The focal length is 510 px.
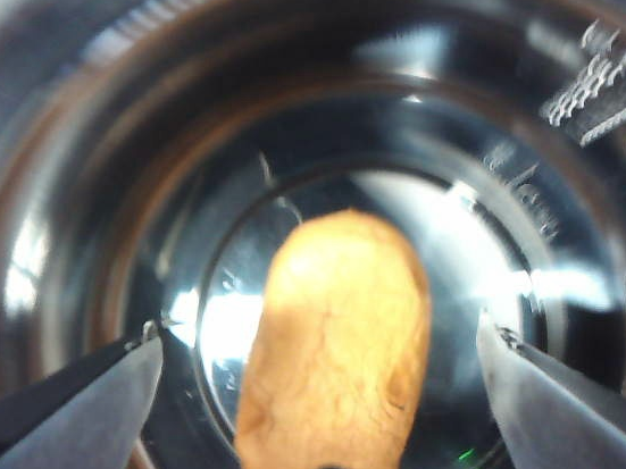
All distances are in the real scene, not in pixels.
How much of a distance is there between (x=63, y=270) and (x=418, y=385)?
0.11 m

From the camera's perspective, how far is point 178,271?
7.90 inches

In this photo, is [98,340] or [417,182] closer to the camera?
[98,340]

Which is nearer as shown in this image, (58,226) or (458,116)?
(58,226)

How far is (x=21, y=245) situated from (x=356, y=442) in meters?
0.10

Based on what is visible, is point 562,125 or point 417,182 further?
point 417,182

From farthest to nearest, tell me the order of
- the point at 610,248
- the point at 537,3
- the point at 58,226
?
1. the point at 610,248
2. the point at 58,226
3. the point at 537,3

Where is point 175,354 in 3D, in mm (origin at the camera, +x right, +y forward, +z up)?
(-53, 198, -46)

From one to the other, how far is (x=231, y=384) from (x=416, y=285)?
3.92 inches

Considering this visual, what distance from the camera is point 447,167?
0.674 ft

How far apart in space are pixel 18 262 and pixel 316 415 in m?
0.09

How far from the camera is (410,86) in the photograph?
18.2 centimetres

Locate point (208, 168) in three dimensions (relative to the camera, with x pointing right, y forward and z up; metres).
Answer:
(-0.039, 0.192, 0.025)

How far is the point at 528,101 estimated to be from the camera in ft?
0.53

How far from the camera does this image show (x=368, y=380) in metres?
0.13

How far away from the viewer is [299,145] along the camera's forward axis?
204mm

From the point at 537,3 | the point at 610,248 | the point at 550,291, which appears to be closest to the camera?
the point at 537,3

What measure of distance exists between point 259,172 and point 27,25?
0.324 ft

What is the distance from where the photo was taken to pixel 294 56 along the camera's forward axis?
6.52 inches

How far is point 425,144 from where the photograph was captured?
202 mm

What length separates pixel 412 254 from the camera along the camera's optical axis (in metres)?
0.14

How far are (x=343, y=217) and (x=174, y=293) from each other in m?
0.09

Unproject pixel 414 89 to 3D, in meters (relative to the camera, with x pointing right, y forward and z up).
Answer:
(0.036, 0.183, 0.052)
